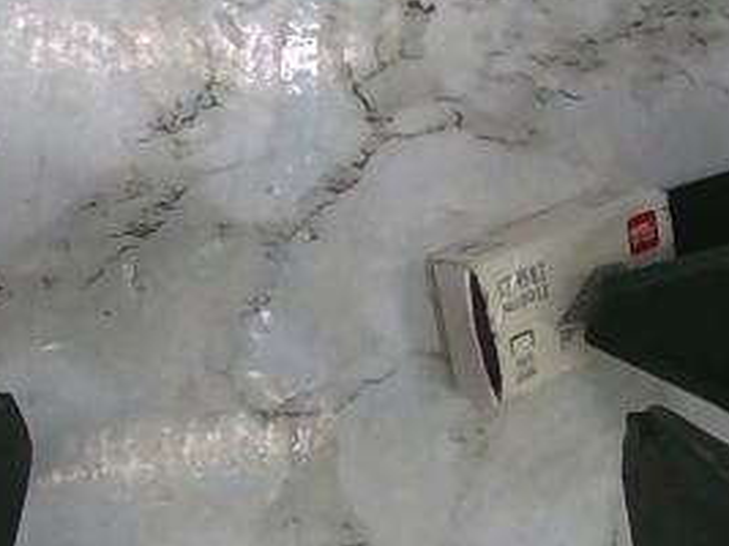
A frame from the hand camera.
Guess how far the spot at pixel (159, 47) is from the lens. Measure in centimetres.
18.6 cm
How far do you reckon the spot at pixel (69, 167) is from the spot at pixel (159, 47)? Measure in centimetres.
2.6 cm
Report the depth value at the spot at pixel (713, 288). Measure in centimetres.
19.9 cm
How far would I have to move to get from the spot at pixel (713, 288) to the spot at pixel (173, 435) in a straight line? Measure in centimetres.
10.4 cm
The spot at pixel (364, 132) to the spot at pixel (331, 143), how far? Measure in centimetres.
0.8 cm
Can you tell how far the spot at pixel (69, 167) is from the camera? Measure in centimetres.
18.0 cm
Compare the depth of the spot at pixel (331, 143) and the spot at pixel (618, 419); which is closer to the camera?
The spot at pixel (331, 143)
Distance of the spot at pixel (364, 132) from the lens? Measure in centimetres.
21.0 cm
